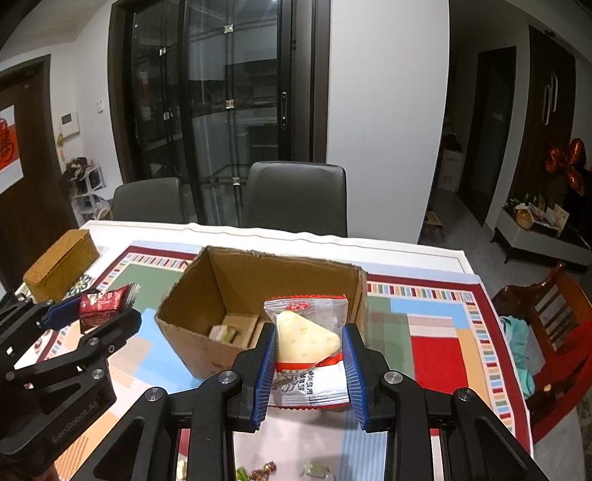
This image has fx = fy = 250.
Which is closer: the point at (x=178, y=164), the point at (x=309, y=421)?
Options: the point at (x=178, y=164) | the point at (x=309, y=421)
the point at (x=309, y=421)
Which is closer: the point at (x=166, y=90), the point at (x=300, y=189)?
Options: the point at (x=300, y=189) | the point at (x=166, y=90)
the point at (x=300, y=189)
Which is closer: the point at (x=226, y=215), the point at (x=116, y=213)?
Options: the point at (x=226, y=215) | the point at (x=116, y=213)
the point at (x=116, y=213)
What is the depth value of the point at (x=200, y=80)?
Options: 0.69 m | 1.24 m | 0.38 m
1.24 m
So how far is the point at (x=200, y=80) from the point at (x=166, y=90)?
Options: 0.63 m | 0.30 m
0.30 m
